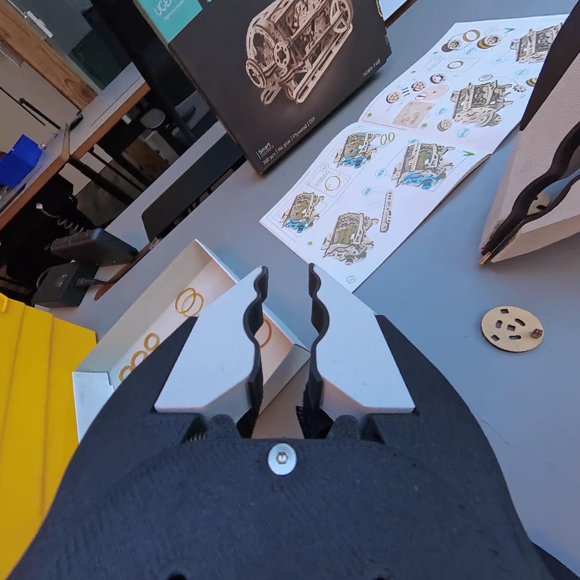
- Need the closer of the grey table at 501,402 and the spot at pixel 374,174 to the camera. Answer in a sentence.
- In the depth comparison of the grey table at 501,402 and the spot at pixel 374,174, the closer one is the grey table at 501,402.
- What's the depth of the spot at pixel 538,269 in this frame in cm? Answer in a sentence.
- The scene depth at the spot at pixel 538,269 is 14.3 centimetres.
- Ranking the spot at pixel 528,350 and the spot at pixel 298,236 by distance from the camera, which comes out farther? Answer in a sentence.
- As for the spot at pixel 528,350 and the spot at pixel 298,236, the farther away is the spot at pixel 298,236.
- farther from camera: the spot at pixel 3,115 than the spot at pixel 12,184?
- yes
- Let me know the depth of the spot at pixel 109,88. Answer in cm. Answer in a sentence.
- In camera coordinates, the spot at pixel 109,88 has a depth of 150.5 centimetres.
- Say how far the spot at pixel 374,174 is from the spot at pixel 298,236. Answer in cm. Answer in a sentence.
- The estimated distance from the spot at pixel 298,236 to the spot at pixel 374,174 is 8.9 centimetres.
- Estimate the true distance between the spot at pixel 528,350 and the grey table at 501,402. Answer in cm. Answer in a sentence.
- The estimated distance from the grey table at 501,402 to the spot at pixel 528,350 is 3.1 centimetres.
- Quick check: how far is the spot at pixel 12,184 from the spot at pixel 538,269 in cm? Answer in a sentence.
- The spot at pixel 12,184 and the spot at pixel 538,269 sit about 215.3 centimetres from each other.
